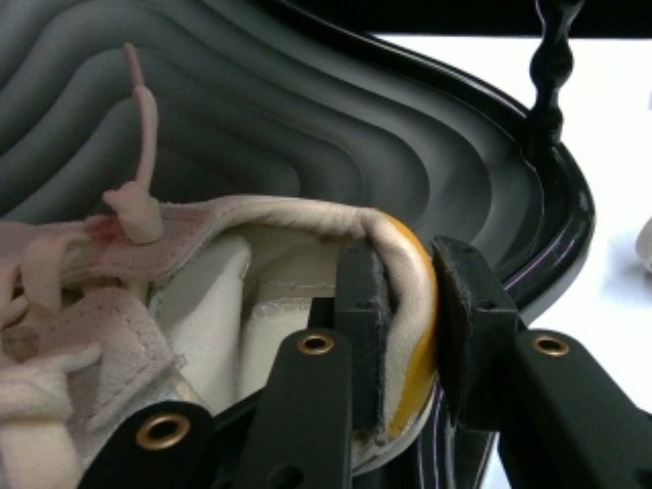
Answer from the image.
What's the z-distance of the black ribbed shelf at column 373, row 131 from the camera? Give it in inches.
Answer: 8 inches
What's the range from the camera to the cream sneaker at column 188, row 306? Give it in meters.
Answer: 0.09 meters
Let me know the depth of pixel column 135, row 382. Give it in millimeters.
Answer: 78 millimeters
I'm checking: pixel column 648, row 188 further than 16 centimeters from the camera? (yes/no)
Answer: yes
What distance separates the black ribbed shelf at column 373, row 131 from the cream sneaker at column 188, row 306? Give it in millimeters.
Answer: 136 millimeters
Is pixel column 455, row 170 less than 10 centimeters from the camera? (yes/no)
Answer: no
